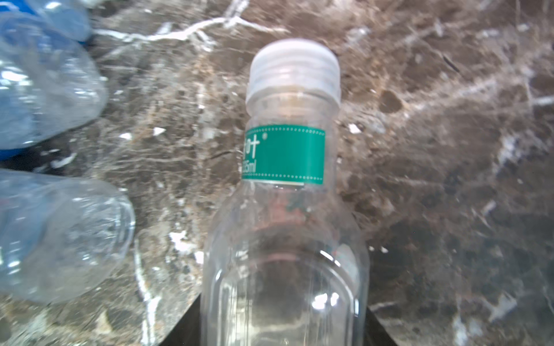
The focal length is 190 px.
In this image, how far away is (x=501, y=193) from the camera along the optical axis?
0.407 feet

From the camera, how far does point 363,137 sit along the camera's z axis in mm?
137

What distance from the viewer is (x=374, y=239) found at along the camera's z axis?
0.423ft

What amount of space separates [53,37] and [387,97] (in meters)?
0.230

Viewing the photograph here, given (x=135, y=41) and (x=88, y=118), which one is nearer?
(x=88, y=118)

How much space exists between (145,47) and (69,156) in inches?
4.17

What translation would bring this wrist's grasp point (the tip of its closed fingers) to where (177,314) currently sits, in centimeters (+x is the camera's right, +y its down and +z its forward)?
(-6.8, 3.9, 4.3)

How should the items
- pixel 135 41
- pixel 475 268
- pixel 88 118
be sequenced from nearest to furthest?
pixel 475 268 < pixel 88 118 < pixel 135 41

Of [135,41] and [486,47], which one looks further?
[135,41]

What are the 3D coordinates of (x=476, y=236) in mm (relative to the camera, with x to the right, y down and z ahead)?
(129, 34, 123)

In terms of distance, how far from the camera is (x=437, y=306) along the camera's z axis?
121mm

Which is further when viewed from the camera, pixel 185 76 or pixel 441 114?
pixel 185 76

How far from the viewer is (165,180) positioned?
14.9 cm

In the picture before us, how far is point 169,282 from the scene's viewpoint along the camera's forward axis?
140 millimetres

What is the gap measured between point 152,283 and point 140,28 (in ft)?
0.642

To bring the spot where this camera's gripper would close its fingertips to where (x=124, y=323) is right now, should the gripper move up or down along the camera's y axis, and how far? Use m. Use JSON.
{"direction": "down", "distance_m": 0.048}

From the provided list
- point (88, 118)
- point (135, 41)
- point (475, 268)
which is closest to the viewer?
point (475, 268)

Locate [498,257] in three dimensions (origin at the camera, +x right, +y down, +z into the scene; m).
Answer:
(0.139, 0.046, 0.120)

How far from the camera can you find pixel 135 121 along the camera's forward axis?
157 millimetres

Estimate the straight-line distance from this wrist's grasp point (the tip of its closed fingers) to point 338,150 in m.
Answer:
0.094

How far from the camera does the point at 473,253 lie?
0.122m

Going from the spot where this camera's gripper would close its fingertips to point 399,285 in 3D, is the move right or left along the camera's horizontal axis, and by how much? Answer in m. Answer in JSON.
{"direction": "right", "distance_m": 0.081}

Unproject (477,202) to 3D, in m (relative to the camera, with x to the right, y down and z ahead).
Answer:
(0.131, 0.014, 0.125)

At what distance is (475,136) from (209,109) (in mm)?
188

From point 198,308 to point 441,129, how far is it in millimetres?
173

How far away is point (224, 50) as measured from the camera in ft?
0.512

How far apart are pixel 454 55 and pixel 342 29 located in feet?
0.261
